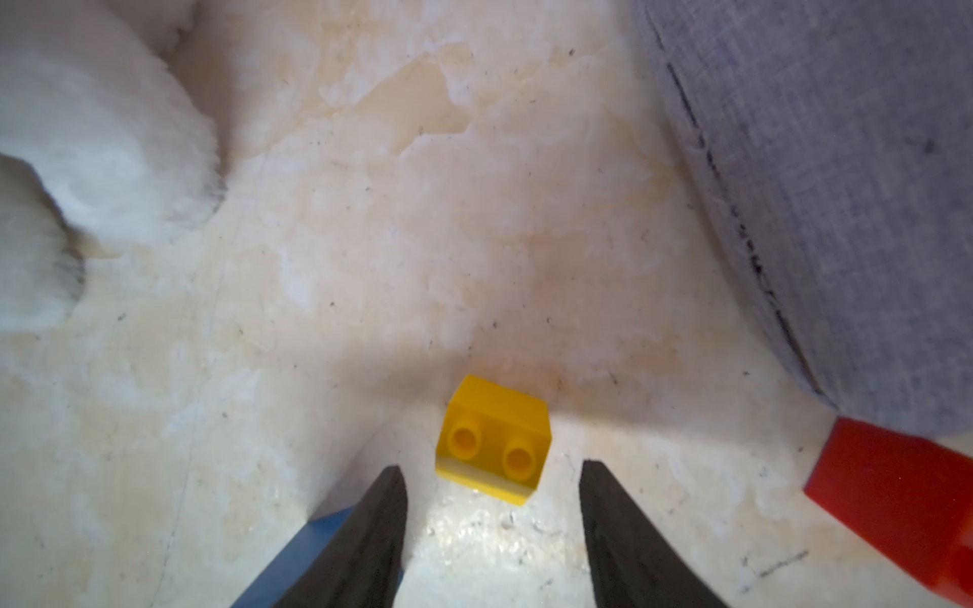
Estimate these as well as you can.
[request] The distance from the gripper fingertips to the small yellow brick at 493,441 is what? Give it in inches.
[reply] About 0.5in.
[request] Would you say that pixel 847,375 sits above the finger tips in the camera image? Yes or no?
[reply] Yes.
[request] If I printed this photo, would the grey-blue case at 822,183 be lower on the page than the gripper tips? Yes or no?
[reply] No.
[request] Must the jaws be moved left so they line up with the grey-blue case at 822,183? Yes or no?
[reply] No.
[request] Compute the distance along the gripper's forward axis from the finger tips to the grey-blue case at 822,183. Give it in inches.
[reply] About 1.0in.
